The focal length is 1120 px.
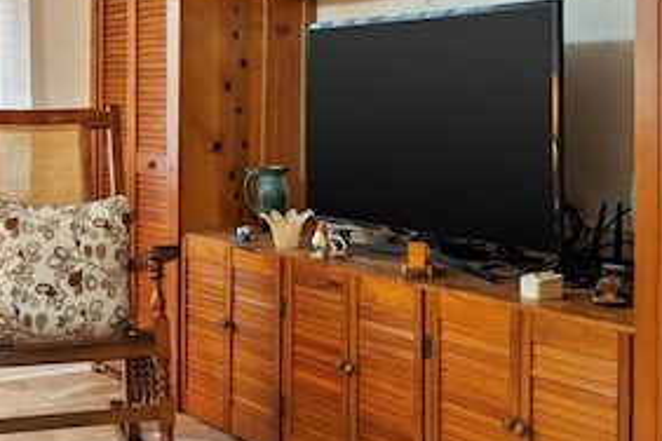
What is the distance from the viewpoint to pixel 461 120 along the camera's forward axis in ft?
10.0

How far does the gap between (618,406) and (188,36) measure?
207 cm

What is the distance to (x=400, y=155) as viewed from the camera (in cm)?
332

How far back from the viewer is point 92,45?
4446mm

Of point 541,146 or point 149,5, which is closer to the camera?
point 541,146

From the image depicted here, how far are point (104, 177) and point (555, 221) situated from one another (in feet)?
6.01

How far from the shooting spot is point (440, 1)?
361 centimetres

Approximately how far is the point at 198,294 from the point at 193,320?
100 millimetres

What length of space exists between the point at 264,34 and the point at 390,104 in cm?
93

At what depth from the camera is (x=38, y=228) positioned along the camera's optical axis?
3.23 m

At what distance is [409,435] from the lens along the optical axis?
3001 mm

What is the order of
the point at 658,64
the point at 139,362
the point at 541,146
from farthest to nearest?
1. the point at 139,362
2. the point at 541,146
3. the point at 658,64

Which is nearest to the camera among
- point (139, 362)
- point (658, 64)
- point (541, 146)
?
point (658, 64)

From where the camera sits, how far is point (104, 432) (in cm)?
369

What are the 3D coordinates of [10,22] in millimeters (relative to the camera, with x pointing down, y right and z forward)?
(-758, -1230, 4171)

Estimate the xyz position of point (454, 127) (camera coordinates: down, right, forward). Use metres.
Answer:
(-0.25, 0.33, 3.09)

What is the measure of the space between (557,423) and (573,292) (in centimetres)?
35

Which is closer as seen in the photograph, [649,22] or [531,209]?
[649,22]

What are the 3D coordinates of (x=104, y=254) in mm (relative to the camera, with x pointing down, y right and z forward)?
(101, -664, 3263)

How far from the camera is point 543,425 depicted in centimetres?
264

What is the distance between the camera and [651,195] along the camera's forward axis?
238 cm

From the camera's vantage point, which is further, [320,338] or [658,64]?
[320,338]

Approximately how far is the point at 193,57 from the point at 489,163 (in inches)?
53.5
